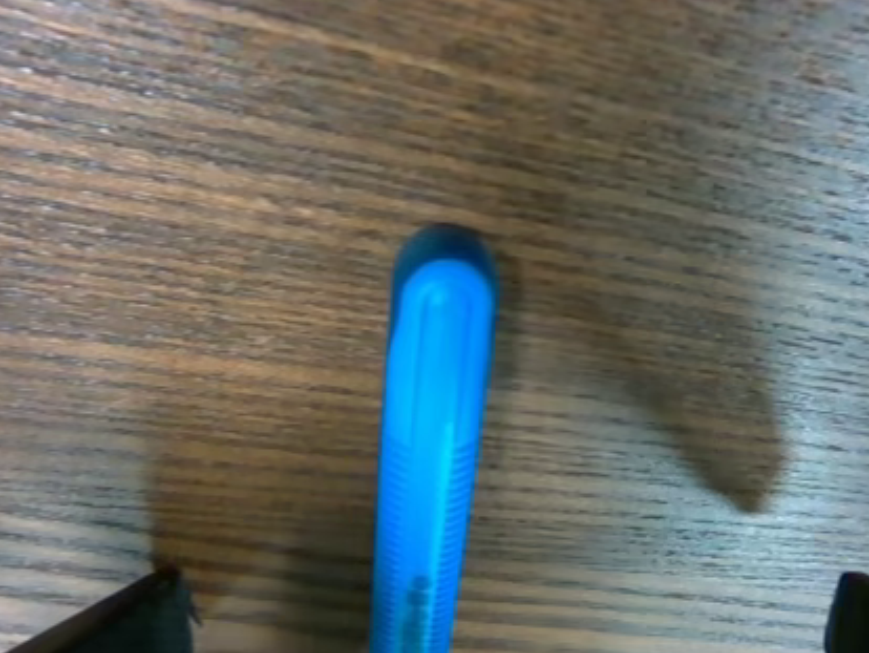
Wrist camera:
wrist view, how much up or down to line the jaws with the blue toothbrush handle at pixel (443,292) (m)?
0.051 m up
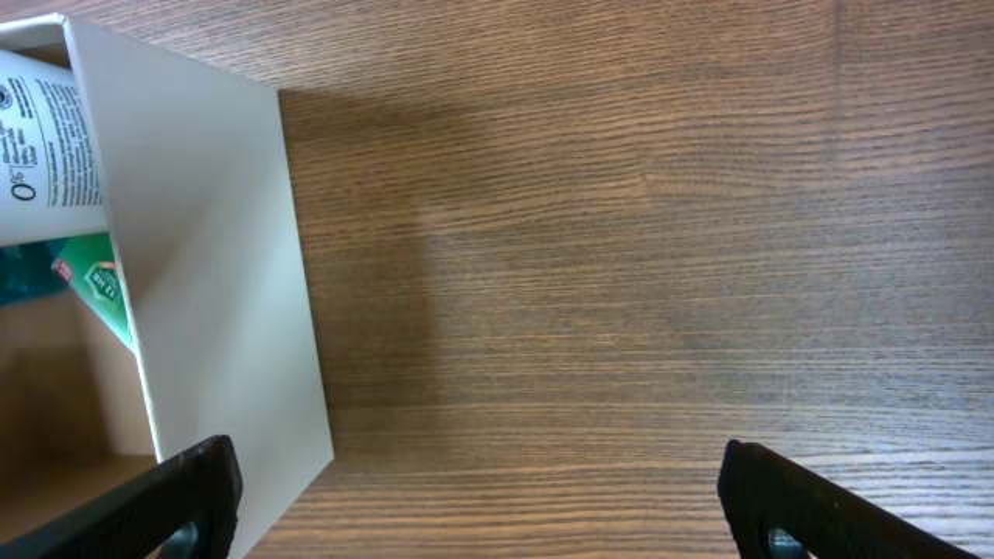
wrist view, how much up or down to line the jaws with the white tube (m)?
0.036 m up
